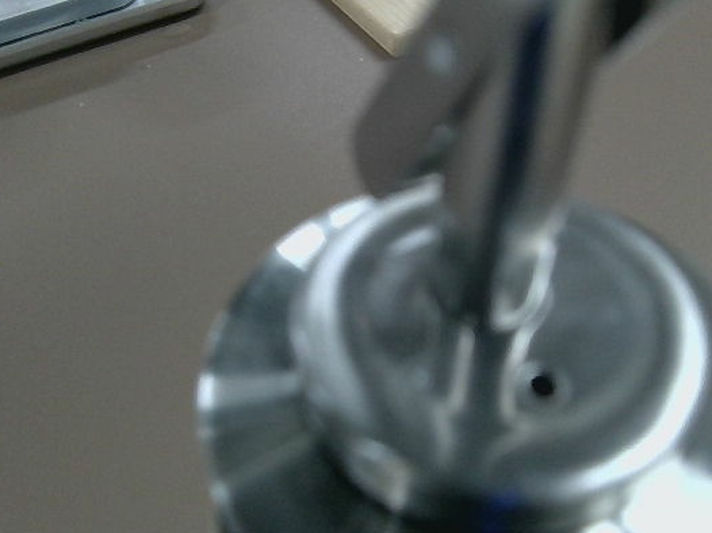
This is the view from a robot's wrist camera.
> Please tell me whether the spot at pixel x=302, y=161 or the spot at pixel x=196, y=306 is farther from the camera.
The spot at pixel x=302, y=161
> In this photo, does the spot at pixel x=496, y=129 lie less than 20 centimetres from the point the shot was taken from? Reply YES or NO.
YES
> What's the depth to the spot at pixel x=685, y=96?
Approximately 36.7 centimetres
